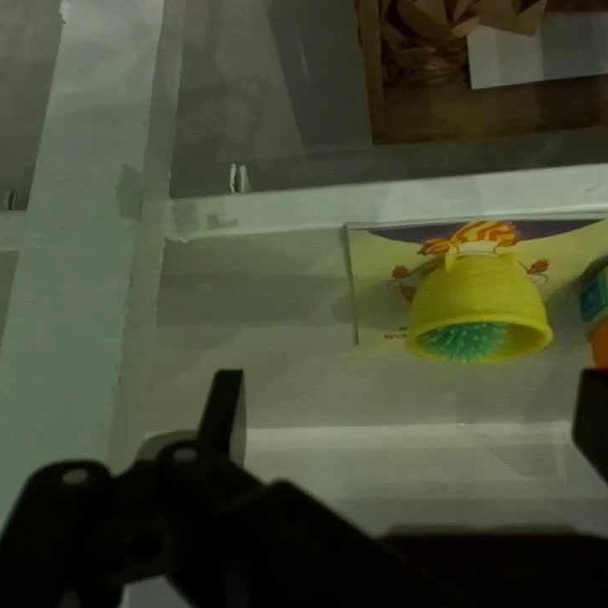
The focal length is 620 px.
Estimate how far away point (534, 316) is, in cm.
24.3
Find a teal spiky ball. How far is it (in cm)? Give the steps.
Location: (464, 343)
Edge pixels: (422, 345), (504, 340)
Apparent size = sqrt((504 - 422)^2 + (345 - 340)^2) = 82 px
True size: about 3.4 cm
Depth = focal length * true size / apparent size = 620 * 3.4 / 82 = 25.7 cm
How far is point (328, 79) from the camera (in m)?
0.560
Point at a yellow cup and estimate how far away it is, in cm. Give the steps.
Location: (480, 290)
Edge pixels: (412, 303), (545, 311)
Apparent size = sqrt((545 - 412)^2 + (311 - 303)^2) = 133 px
True size: about 5.3 cm
Depth = focal length * true size / apparent size = 620 * 5.3 / 133 = 24.7 cm
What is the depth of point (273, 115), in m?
0.608
